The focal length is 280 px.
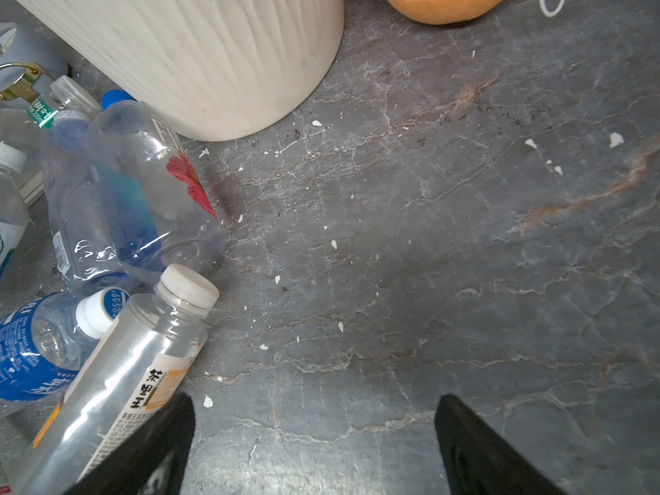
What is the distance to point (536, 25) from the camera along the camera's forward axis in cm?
22.3

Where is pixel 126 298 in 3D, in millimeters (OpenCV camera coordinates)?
(-157, 37, 204)

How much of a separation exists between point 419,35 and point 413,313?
22.0cm

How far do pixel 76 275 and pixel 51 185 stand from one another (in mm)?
85

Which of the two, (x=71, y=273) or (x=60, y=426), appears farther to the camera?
(x=71, y=273)

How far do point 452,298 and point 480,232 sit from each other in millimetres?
47

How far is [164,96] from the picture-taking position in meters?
0.202

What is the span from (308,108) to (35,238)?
0.315 m

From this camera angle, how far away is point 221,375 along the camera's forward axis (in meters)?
0.201

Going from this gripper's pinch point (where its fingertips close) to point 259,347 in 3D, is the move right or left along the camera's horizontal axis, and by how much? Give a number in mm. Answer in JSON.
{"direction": "left", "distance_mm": 46}

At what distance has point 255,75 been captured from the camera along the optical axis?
201mm

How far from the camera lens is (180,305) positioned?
0.175 metres

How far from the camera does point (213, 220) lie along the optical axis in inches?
7.98

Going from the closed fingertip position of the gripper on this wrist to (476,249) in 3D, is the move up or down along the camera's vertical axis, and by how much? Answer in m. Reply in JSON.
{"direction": "up", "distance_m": 0.049}

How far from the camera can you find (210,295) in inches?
7.36

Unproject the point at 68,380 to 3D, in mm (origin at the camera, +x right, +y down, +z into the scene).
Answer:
(-187, 89, 187)

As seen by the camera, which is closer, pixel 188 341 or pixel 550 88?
pixel 188 341

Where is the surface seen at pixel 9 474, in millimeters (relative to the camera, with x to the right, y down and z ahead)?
(-268, 178, 216)

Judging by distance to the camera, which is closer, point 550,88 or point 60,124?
point 550,88

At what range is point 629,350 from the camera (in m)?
0.161

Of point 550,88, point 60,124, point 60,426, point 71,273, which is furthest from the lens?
point 60,124

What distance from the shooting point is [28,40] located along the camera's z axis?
29.5cm

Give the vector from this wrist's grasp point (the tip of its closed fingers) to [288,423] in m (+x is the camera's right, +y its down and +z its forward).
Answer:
(-0.022, 0.060, 0.090)

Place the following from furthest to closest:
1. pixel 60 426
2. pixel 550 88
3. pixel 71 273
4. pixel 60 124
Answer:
pixel 60 124 > pixel 550 88 > pixel 71 273 > pixel 60 426

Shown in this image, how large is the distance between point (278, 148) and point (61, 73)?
319mm

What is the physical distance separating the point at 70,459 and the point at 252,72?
0.838 ft

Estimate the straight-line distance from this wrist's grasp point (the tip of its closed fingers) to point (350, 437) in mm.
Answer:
104
